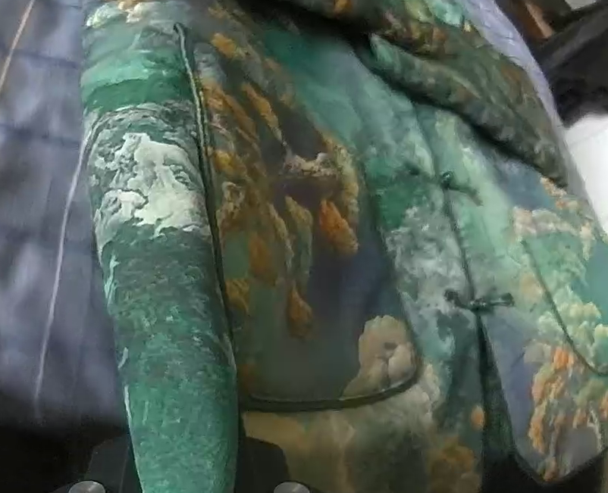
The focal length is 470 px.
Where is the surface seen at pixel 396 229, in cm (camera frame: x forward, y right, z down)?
(25.9, 5.2, -1.0)

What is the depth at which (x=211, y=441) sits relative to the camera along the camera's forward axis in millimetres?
78

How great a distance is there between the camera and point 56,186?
0.623 ft

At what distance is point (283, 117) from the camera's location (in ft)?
0.687

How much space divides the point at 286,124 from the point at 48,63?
0.133 meters

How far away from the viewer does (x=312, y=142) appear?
8.67 inches

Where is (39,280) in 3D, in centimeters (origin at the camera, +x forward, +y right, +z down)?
(17.1, -10.8, 1.3)

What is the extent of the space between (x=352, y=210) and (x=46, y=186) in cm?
14.4

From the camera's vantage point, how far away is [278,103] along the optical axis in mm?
210

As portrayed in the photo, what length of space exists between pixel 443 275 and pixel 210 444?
21.1 cm

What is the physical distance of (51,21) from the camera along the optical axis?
222mm

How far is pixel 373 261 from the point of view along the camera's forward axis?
229 mm

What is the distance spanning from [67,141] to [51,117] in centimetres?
1.8

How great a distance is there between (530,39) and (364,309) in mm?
2398

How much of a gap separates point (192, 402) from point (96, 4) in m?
0.185

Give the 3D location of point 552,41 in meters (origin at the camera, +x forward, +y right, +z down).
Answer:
(1.808, 1.205, -0.940)

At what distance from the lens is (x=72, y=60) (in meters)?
0.221

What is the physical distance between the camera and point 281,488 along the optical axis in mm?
78
